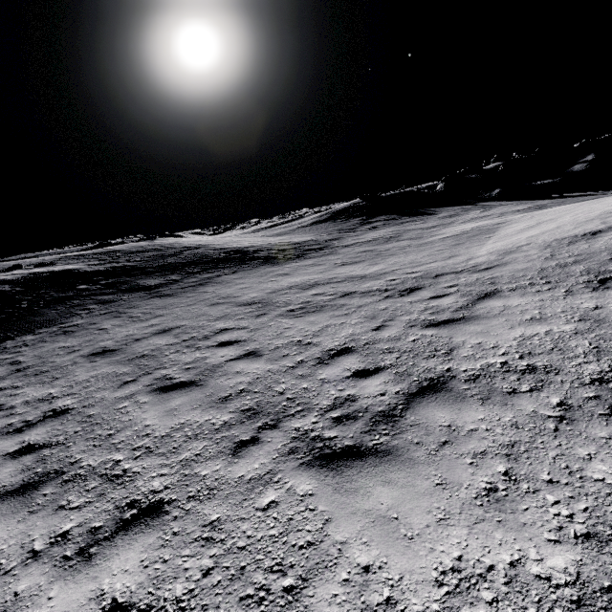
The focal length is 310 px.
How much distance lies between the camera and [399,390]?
4.60 meters

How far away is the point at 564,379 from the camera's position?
396cm

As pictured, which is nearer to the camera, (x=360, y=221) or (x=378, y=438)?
(x=378, y=438)

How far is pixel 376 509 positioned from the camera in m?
2.90

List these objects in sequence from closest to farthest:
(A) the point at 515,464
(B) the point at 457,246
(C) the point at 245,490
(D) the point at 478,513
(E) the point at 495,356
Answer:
(D) the point at 478,513
(A) the point at 515,464
(C) the point at 245,490
(E) the point at 495,356
(B) the point at 457,246

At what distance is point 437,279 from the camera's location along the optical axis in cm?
974

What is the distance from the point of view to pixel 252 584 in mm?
2494

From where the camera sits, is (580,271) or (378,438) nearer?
(378,438)

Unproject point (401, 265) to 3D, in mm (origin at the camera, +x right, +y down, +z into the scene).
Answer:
(3896, -1664, 12531)

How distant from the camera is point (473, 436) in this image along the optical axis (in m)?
3.47

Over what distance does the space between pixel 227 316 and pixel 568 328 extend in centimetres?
869

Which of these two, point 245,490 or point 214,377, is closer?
point 245,490

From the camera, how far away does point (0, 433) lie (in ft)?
18.8

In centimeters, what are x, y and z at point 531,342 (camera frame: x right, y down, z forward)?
(363, 59, 493)

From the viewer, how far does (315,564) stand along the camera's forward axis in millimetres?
2541

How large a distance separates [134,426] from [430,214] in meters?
28.3

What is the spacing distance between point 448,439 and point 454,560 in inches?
52.9

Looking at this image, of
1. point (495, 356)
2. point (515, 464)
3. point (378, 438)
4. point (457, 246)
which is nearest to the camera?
point (515, 464)

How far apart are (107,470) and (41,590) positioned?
4.91 ft

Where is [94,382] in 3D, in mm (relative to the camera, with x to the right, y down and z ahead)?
(-4983, 1789, 7199)

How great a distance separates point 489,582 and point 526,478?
109 centimetres

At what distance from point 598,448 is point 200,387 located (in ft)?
19.0

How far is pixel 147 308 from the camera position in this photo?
42.2ft
